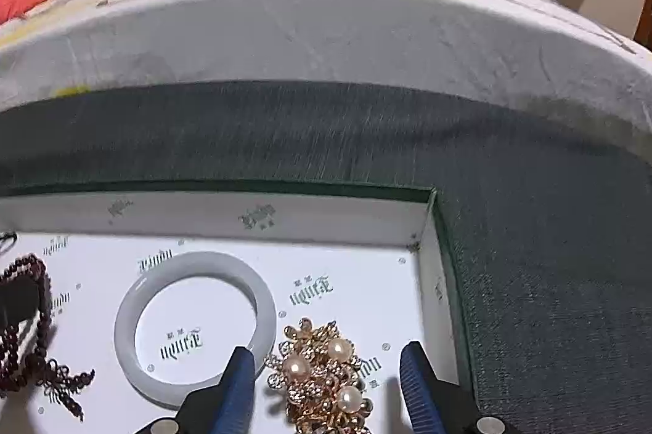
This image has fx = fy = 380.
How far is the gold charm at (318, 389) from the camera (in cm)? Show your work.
Actual size ≈ 3.0 cm
Endpoints: (286, 407), (361, 367)
Size in pixels = √((361 − 286)² + (407 − 367)²) = 85 px
Depth = focal length × actual size / size in pixels = 380 × 3.0 / 85 = 13.4 cm
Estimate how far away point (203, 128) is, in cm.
26.1
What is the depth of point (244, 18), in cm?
29.3
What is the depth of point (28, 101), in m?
0.363
